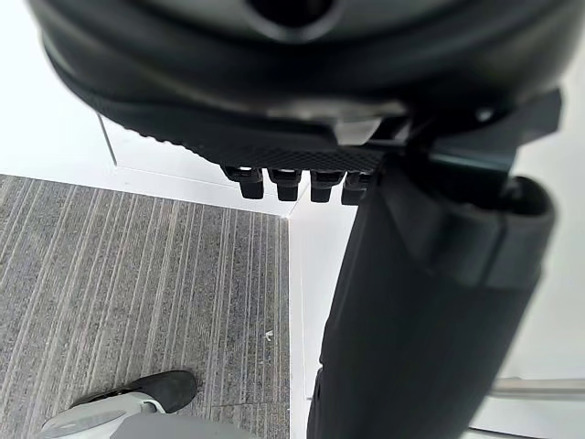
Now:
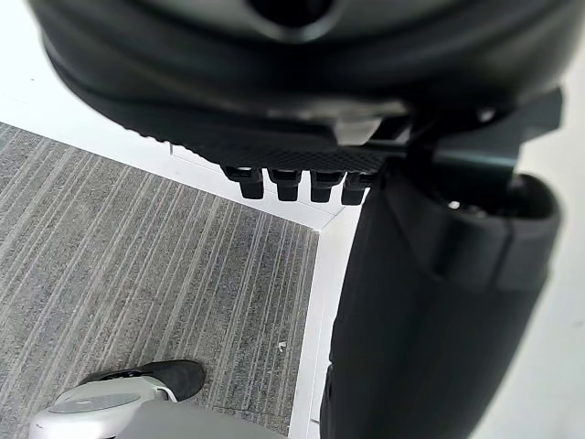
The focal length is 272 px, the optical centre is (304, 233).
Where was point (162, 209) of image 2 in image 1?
[119, 224]
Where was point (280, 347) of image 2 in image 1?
[267, 336]
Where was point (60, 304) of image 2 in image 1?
[31, 339]
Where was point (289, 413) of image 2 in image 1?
[287, 397]
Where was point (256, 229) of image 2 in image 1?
[222, 226]
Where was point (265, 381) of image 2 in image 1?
[258, 372]
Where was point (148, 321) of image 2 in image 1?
[127, 338]
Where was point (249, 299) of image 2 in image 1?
[228, 297]
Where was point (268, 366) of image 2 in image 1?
[259, 357]
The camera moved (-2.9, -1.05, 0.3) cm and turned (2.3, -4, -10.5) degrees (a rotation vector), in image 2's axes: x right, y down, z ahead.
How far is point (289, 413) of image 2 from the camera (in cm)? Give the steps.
Same point in image 1: (287, 397)
Lens distortion: small
With the camera's turn undone = (287, 397) rotated by (-2.3, 4, 10.5) degrees = (275, 407)
Shift in x = 275 - 289 = -14 px
Pixels from centre = 275 - 304 = -29 px
Depth = (focal length * move right - pixels from centre * move ahead) / shift = (272 * (-2.9) - (-29) * 0.3) / (-14) = (-788.8 - (-8.7)) / (-14) = -780.1 / (-14) = 55.7 cm
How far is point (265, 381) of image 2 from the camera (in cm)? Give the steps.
Same point in image 1: (258, 372)
Lens distortion: small
With the camera's turn undone = (258, 372) rotated by (-2.3, 4, 10.5) degrees = (251, 375)
Shift in x = 251 - 265 = -14 px
Pixels from centre = 251 - 304 = -53 px
Depth = (focal length * move right - pixels from centre * move ahead) / shift = (272 * (-2.9) - (-53) * 0.3) / (-14) = (-788.8 - (-15.9)) / (-14) = -772.9 / (-14) = 55.2 cm
